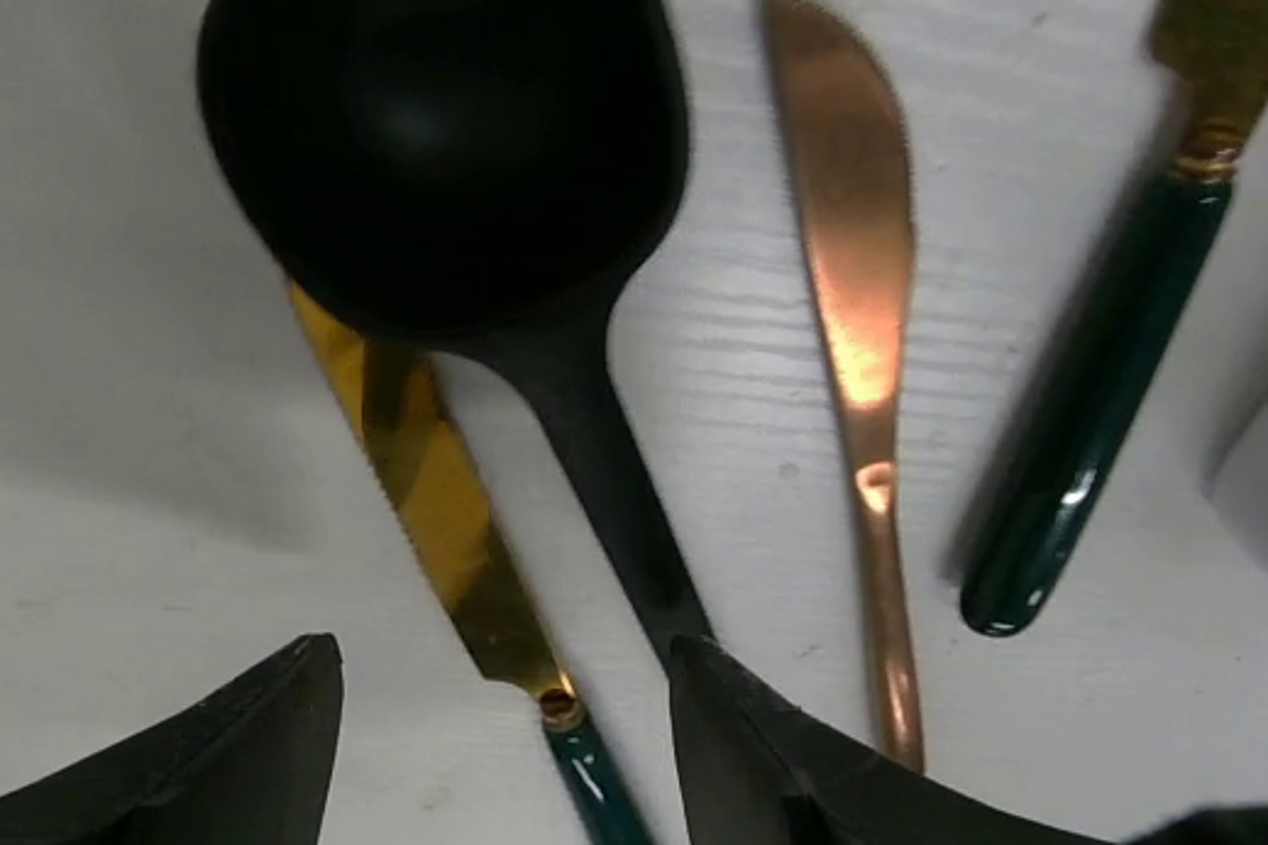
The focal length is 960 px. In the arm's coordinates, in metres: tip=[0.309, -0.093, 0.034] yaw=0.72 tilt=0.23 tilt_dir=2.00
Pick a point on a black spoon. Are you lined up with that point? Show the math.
Black spoon: at (443, 135)
Spot straight below the gripper: (492, 574)
Offset right in the picture ≈ -0.003 m
Offset up in the picture ≈ 0.078 m
Picture right, in the arm's axes = (cos(yaw), sin(yaw)) = (cos(0.72), sin(0.72)) = (0.752, 0.659)
Picture up, in the arm's axes = (-sin(yaw), cos(yaw)) = (-0.659, 0.752)
Move = offset right × picture right + offset up × picture up = -0.003 × (0.752, 0.659) + 0.078 × (-0.659, 0.752) = (-0.054, 0.057) m
Target = tip + move = (0.309, -0.093) + (-0.054, 0.057) = (0.255, -0.036) m
Distance to move = √((-0.054)² + 0.057²) = 0.079 m
Lined up (within 0.02 m)? 0.079 ≥ 0.02, so no
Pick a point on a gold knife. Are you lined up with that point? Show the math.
Gold knife: at (458, 550)
Spot straight below the gripper: (492, 574)
Offset right in the picture ≈ -0.006 m
Offset up in the picture ≈ 0.005 m
Picture right, in the arm's axes = (cos(yaw), sin(yaw)) = (cos(0.72), sin(0.72)) = (0.752, 0.659)
Picture up, in the arm's axes = (-sin(yaw), cos(yaw)) = (-0.659, 0.752)
Move = offset right × picture right + offset up × picture up = -0.006 × (0.752, 0.659) + 0.005 × (-0.659, 0.752) = (-0.008, 0.000) m
Target = tip + move = (0.309, -0.093) + (-0.008, 0.000) = (0.301, -0.093) m
Distance to move = √((-0.008)² + 0.000²) = 0.008 m
Lined up (within 0.02 m)? 0.008 < 0.02, so yes
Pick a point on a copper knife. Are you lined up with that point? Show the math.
Copper knife: at (858, 294)
Spot straight below the gripper: (492, 574)
Offset right in the picture ≈ 0.053 m
Offset up in the picture ≈ 0.050 m
Picture right, in the arm's axes = (cos(yaw), sin(yaw)) = (cos(0.72), sin(0.72)) = (0.752, 0.659)
Picture up, in the arm's axes = (-sin(yaw), cos(yaw)) = (-0.659, 0.752)
Move = offset right × picture right + offset up × picture up = 0.053 × (0.752, 0.659) + 0.050 × (-0.659, 0.752) = (0.007, 0.073) m
Target = tip + move = (0.309, -0.093) + (0.007, 0.073) = (0.316, -0.020) m
Distance to move = √(0.007² + 0.073²) = 0.073 m
Lined up (within 0.02 m)? 0.073 ≥ 0.02, so no
